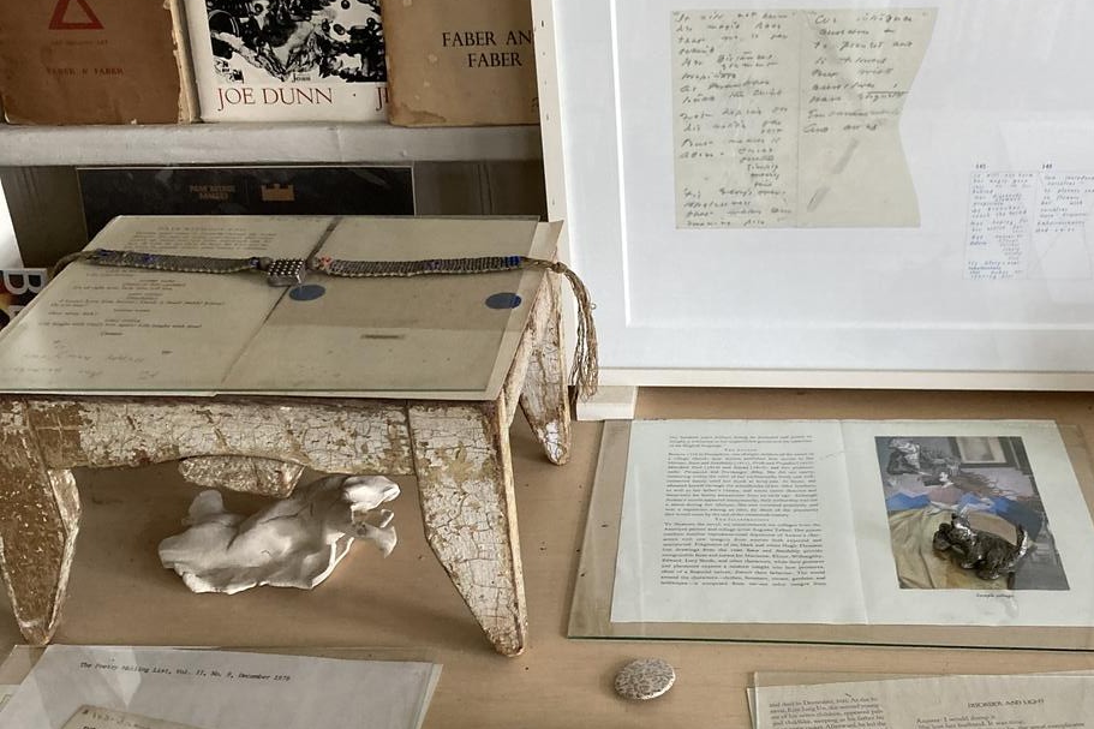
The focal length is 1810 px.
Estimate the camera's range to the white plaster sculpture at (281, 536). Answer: Around 97.1 cm.
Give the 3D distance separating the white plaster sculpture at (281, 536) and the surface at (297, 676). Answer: Around 9.5 cm.
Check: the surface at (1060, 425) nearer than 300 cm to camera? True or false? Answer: True.
